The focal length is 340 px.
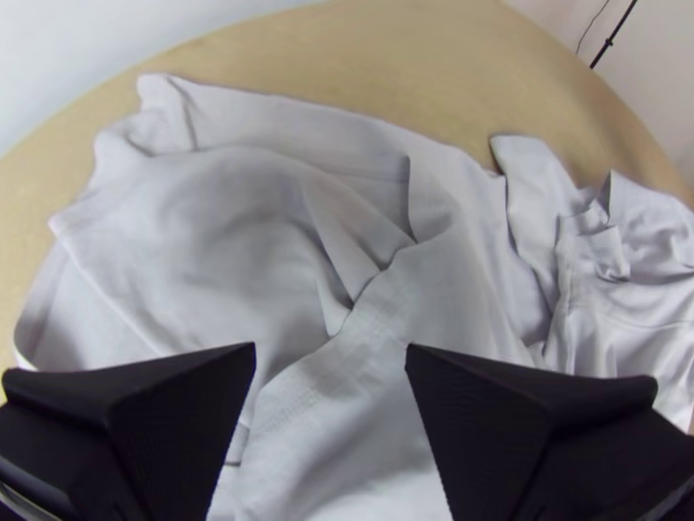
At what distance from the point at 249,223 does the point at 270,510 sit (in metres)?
0.151

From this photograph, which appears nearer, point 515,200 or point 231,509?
point 231,509

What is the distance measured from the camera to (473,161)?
22.5 cm

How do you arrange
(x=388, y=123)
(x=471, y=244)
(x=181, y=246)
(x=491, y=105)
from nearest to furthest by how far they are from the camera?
(x=181, y=246) → (x=471, y=244) → (x=388, y=123) → (x=491, y=105)

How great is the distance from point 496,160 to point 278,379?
22.0cm

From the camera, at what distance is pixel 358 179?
204 millimetres

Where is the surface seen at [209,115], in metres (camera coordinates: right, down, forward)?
(-0.097, -0.104, 0.207)

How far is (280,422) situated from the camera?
135 millimetres

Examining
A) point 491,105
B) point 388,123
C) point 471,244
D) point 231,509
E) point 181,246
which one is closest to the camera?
point 231,509

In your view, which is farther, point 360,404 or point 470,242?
point 470,242

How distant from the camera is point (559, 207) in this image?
225mm

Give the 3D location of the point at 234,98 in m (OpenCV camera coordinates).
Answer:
(-0.082, -0.120, 0.216)

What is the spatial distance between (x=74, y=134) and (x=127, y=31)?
0.411 ft

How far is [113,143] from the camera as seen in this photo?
17.9 centimetres

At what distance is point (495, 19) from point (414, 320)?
1.668 feet

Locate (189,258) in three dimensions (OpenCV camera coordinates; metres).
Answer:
(-0.083, -0.001, 0.162)

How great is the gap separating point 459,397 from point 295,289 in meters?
0.110

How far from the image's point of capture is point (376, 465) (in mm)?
136

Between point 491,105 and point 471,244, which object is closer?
point 471,244

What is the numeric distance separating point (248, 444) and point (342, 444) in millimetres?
44

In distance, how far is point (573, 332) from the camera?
160mm

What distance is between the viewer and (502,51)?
1.088 ft

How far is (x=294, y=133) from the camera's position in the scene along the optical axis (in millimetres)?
209
